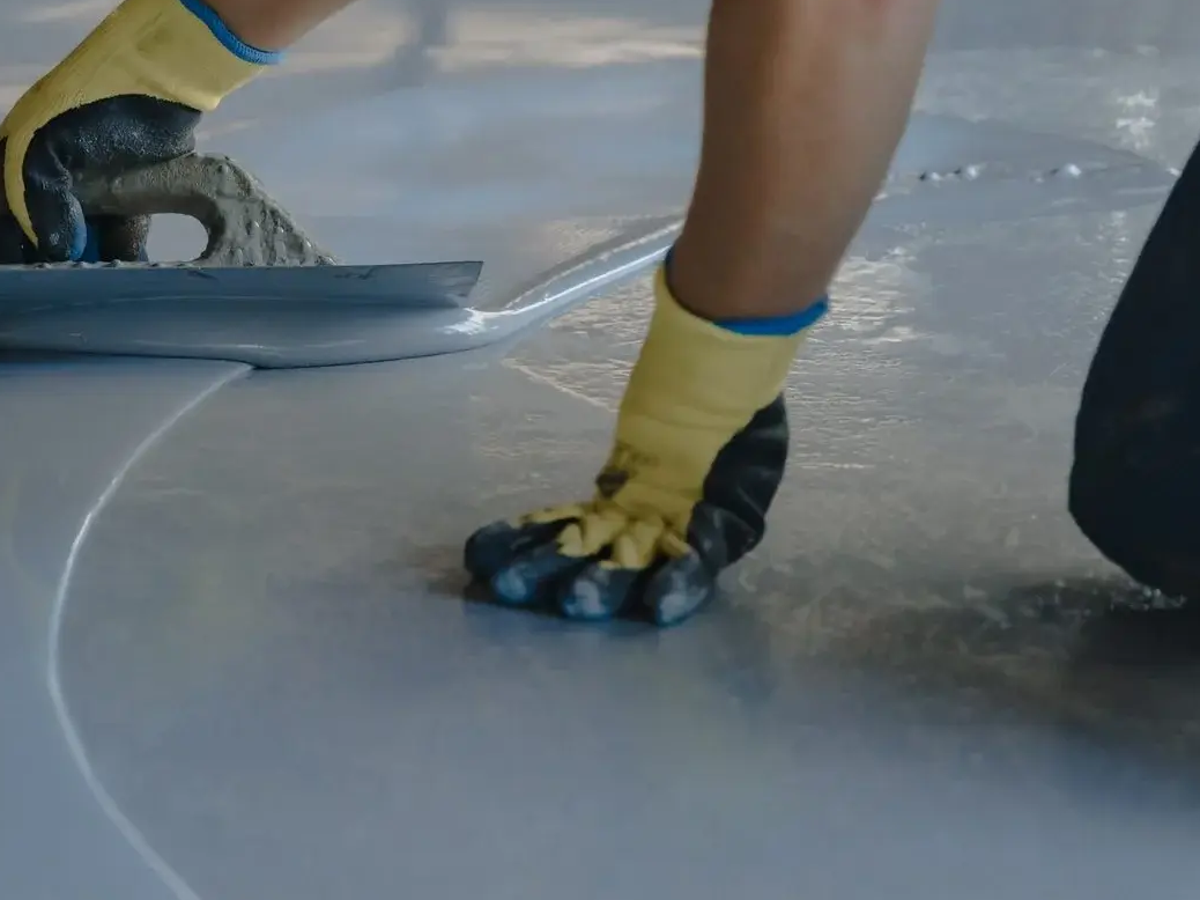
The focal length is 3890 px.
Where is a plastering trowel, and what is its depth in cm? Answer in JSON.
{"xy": [82, 295], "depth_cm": 245.5}
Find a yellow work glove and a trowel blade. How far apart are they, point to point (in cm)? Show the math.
Yellow work glove: at (660, 479), depth ~ 208.4 cm
Trowel blade: at (58, 297), depth ~ 245.2 cm
Gap across the image ~ 35.7 cm
Depth gap = 245.2 - 208.4 = 36.8 cm
Straight-line distance = sqrt(gap across the image**2 + depth gap**2) = sqrt(35.7**2 + 36.8**2) = 51.3 cm
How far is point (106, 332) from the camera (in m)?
2.439
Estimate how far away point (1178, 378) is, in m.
2.063
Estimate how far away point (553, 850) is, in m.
1.800
